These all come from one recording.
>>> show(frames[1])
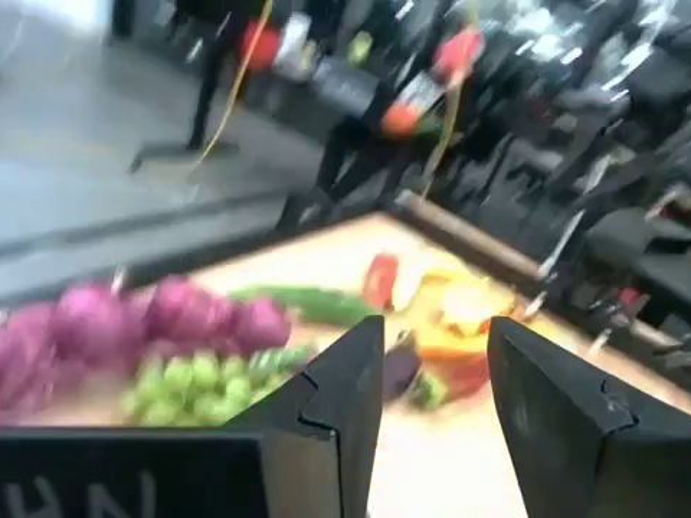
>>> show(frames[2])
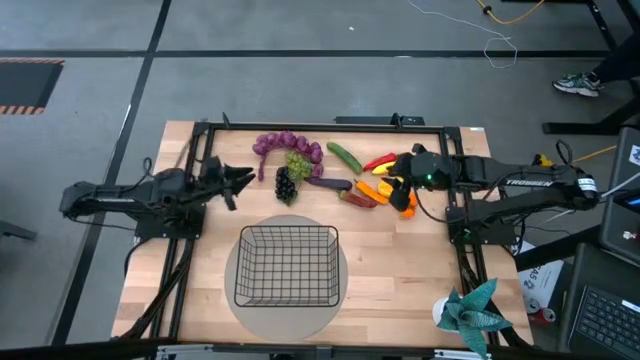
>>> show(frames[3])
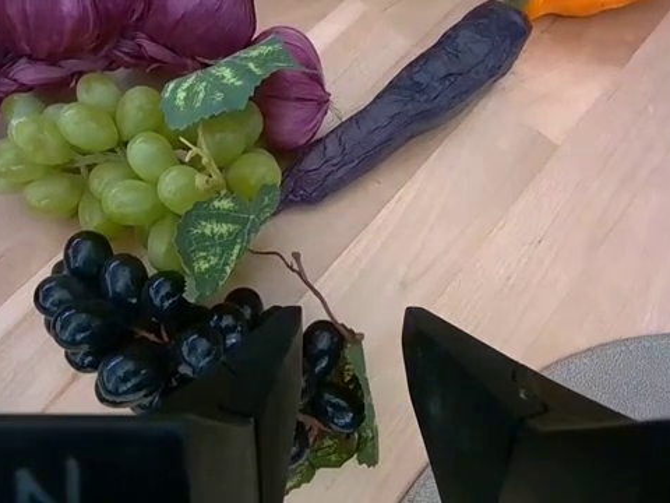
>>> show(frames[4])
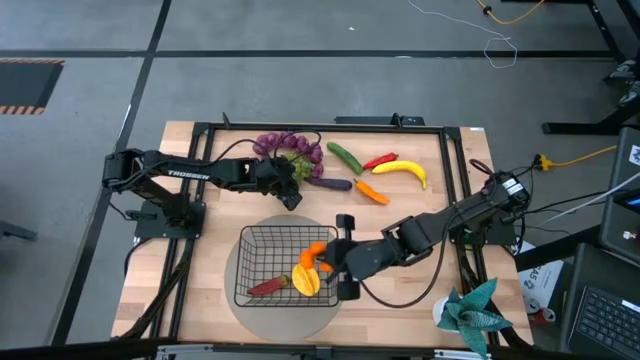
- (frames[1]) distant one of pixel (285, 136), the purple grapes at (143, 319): pixel (285, 136)
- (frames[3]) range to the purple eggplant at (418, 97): 0.23 metres
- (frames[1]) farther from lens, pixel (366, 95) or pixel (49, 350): pixel (366, 95)
